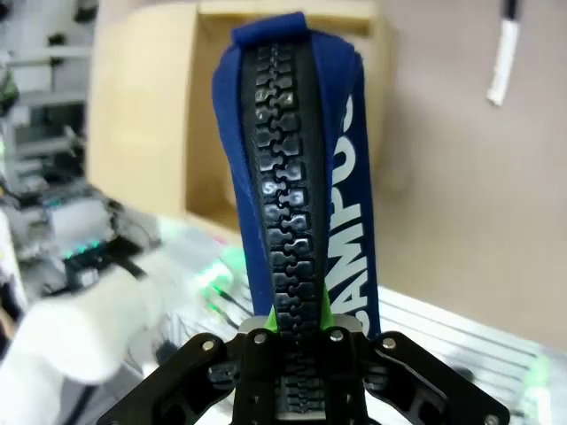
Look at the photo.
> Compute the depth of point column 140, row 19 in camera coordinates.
Around 0.306 meters.
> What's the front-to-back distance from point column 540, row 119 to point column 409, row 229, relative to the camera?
Around 0.098 meters.
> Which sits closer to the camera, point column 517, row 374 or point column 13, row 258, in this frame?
Point column 517, row 374.
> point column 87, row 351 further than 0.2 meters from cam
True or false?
True.
